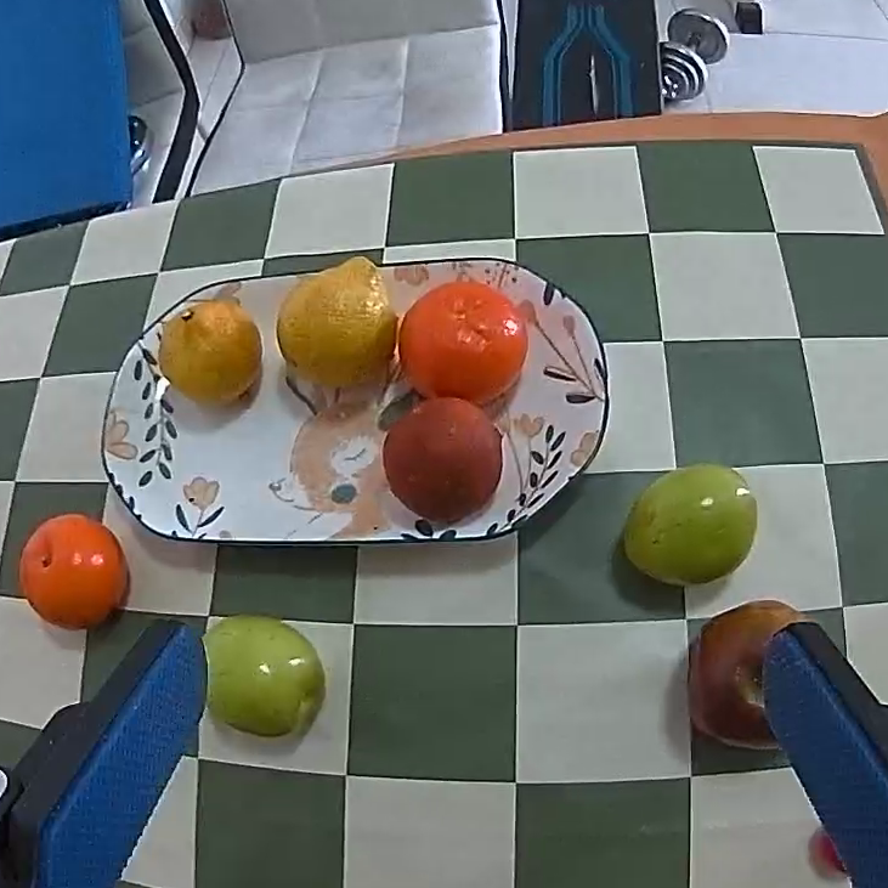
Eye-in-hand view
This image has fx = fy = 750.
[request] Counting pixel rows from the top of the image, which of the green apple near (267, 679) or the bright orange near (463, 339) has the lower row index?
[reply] the bright orange
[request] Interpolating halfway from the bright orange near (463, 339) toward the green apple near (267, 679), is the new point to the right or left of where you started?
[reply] left
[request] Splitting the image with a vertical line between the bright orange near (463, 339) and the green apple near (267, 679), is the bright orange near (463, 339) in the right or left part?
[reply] right
